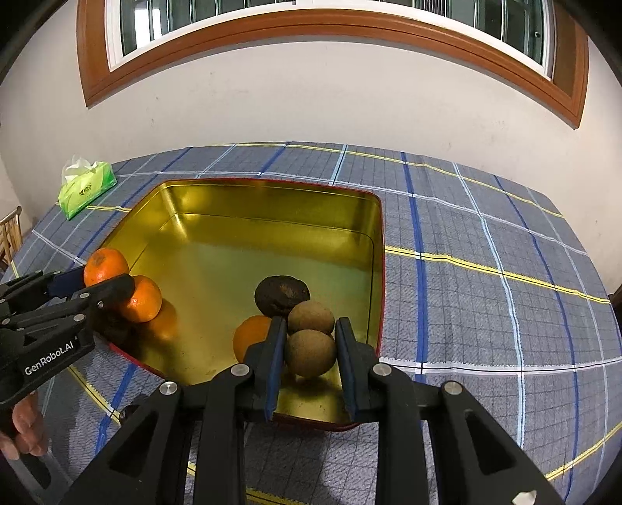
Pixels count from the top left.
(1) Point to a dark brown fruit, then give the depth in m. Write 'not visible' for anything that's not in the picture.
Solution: <281, 296>, 0.152 m
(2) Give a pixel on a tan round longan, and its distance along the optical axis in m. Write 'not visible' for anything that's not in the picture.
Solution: <310, 352>, 0.101 m
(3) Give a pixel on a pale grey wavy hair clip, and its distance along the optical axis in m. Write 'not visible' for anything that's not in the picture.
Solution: not visible
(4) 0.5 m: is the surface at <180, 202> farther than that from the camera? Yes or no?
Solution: No
